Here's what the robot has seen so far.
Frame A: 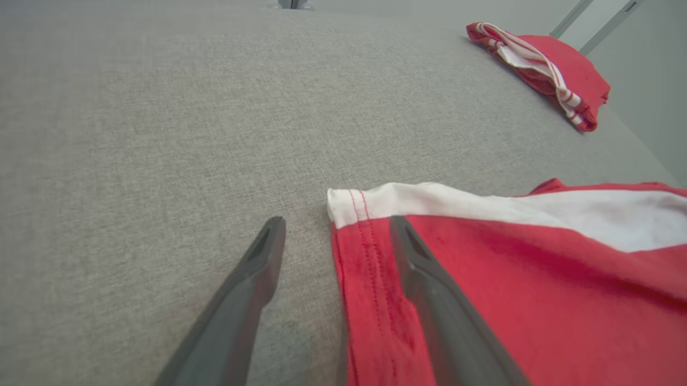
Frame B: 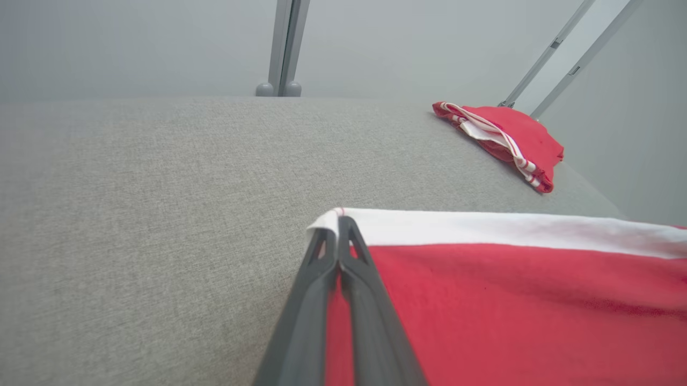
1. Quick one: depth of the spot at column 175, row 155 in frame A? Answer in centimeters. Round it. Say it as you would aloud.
thirteen centimetres
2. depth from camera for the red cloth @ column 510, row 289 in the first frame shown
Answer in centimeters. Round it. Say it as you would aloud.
thirteen centimetres
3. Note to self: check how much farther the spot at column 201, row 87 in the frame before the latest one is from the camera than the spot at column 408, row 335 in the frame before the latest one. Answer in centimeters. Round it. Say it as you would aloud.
five centimetres
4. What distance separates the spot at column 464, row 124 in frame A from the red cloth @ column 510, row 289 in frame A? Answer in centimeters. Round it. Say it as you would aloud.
fifteen centimetres
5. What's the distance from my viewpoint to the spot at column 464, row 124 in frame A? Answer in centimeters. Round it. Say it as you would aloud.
twenty-two centimetres
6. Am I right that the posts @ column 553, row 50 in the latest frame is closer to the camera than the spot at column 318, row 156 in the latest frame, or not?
no
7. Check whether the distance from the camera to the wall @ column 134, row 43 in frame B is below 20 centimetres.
no
